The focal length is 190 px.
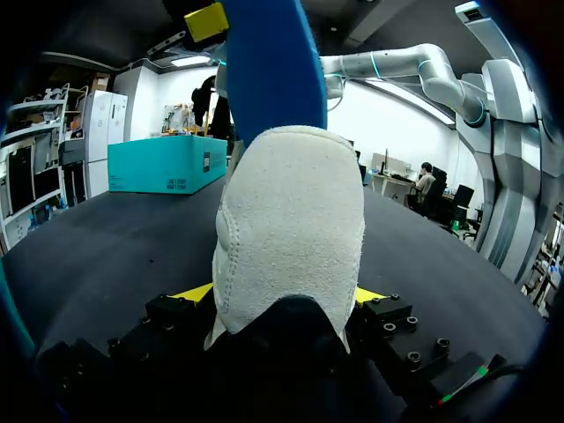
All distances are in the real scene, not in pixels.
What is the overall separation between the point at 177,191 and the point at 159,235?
0.700 ft

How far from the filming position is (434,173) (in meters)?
2.947

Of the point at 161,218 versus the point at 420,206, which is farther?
the point at 420,206

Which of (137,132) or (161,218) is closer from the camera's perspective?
(161,218)

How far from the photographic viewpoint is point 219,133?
2.141m

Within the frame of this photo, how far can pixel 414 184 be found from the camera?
2.670 m

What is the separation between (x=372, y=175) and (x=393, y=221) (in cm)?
273.2

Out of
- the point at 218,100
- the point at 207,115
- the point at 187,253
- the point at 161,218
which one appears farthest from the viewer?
the point at 207,115

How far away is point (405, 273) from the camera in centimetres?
18.5

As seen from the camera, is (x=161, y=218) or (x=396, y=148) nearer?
(x=161, y=218)

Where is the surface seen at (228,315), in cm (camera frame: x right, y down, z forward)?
(-1.9, 3.8, 6.1)

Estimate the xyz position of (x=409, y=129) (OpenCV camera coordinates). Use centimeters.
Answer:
(272.2, -181.2, 291.9)

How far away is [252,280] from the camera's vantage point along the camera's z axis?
0.060 metres

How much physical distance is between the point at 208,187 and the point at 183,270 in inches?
14.68

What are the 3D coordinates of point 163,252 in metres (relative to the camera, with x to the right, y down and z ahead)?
(-0.132, 0.041, 0.178)

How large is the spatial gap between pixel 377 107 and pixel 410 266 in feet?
12.387

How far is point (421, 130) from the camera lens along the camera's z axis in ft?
9.550

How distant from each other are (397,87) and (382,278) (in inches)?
150.39

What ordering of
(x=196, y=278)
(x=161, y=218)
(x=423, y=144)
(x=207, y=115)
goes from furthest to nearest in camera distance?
(x=423, y=144) → (x=207, y=115) → (x=161, y=218) → (x=196, y=278)

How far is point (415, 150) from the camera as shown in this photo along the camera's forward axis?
3.061 metres

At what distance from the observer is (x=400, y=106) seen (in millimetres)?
2753

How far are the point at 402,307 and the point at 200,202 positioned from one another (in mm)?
376

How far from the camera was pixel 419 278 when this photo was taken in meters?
0.172
